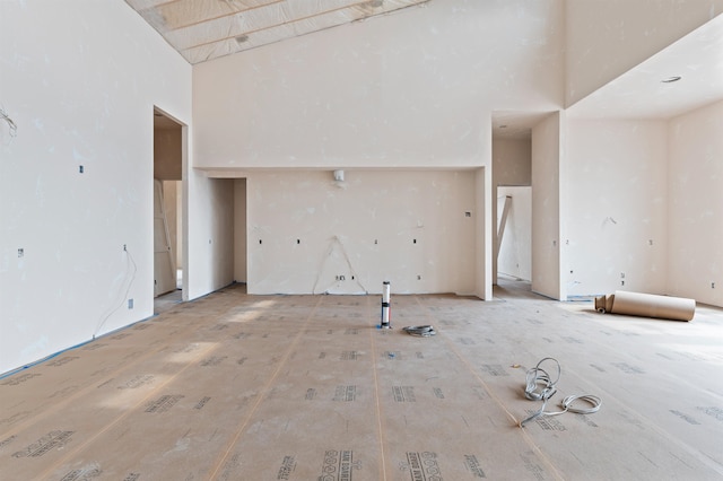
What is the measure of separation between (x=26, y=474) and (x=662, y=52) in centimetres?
699

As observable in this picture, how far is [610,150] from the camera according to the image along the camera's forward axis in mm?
7645

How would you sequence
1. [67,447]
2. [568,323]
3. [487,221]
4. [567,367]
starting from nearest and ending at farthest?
[67,447], [567,367], [568,323], [487,221]

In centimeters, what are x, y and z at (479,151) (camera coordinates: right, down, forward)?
(217, -163, 724)

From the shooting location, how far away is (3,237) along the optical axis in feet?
11.3

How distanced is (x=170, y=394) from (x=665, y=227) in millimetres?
8833

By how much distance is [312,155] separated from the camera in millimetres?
7312

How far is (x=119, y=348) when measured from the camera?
429 cm

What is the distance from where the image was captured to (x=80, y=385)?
323 cm

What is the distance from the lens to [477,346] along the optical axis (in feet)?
14.3

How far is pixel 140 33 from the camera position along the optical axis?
221 inches

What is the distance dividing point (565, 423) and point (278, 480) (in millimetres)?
1849

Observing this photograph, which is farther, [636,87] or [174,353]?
[636,87]

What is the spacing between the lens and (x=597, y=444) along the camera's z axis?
2.32 meters

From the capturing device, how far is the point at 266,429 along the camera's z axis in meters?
2.47

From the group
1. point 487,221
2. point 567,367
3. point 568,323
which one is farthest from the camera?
point 487,221

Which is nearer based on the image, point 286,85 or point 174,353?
point 174,353

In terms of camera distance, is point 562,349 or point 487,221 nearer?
point 562,349

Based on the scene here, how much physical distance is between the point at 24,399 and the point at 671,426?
4543mm

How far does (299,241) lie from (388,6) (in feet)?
15.2

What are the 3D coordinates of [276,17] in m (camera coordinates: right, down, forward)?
(-1.38, -3.62, 6.39)

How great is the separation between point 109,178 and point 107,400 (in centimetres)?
308

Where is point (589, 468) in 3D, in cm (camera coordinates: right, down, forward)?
(120, 120, 208)
